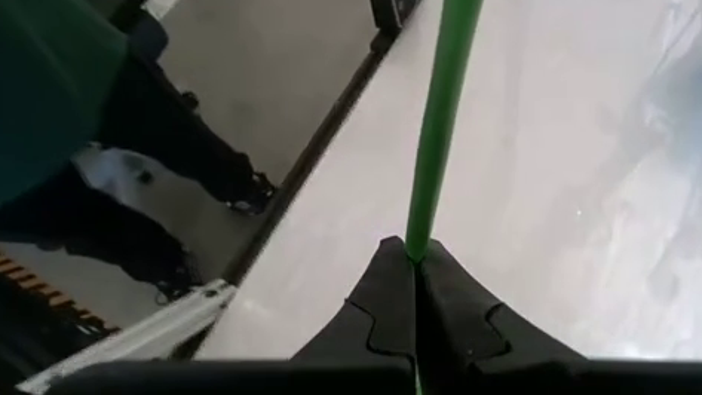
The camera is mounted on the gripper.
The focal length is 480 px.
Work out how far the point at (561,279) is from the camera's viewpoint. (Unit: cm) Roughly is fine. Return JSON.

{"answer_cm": 34}

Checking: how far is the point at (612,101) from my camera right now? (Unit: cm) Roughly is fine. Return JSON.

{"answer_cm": 40}

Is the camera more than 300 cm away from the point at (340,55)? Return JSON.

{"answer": false}

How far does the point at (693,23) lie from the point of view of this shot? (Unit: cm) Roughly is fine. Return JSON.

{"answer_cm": 42}

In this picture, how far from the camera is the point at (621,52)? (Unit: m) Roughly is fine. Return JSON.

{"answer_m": 0.42}

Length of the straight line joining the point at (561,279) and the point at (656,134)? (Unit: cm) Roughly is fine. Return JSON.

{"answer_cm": 15}

